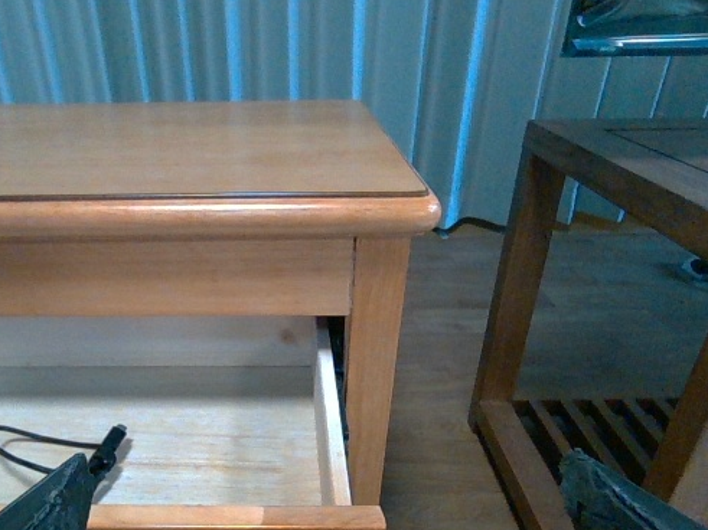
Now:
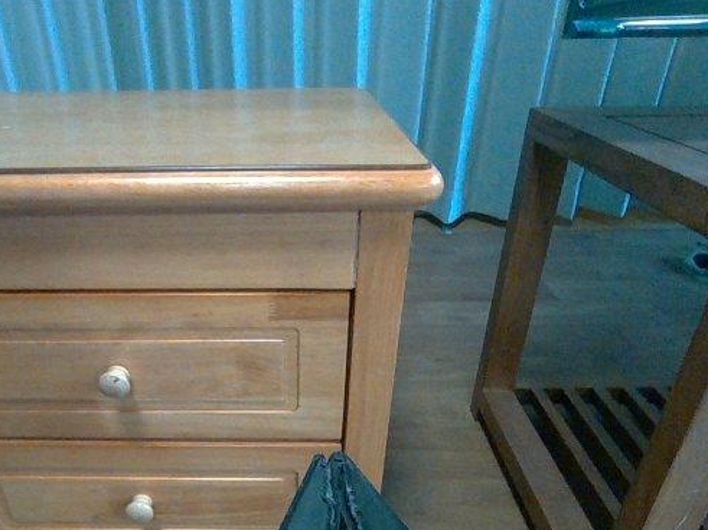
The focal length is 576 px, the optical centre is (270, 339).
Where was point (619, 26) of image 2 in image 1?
[618, 44]
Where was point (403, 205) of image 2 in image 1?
[399, 232]
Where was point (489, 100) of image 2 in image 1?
[486, 104]
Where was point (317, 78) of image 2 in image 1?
[313, 83]
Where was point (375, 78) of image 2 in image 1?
[371, 83]
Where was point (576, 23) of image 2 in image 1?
[575, 42]
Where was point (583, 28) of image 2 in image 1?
[582, 46]
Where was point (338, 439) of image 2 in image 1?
hidden
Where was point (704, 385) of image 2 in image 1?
[706, 413]
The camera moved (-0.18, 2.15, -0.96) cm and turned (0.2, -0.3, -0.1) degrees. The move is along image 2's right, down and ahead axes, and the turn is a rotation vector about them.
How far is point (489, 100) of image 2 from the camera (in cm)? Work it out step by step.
Match in image 1: (486, 104)
Lens distortion: small
Without the rotation = (486, 104) rotated by (-0.2, 0.3, 0.1) degrees = (490, 106)
Shift in y = 106 - 100 = 6 px, too small to triangulate
Estimated depth ≈ 145.3 cm
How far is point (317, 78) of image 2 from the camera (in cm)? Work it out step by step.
Match in image 1: (313, 83)
Lens distortion: small
Without the rotation = (313, 83) rotated by (-0.2, 0.3, 0.1) degrees = (316, 85)
Shift in y = 85 - 78 = 7 px, too small to triangulate
Estimated depth ≈ 144.5 cm
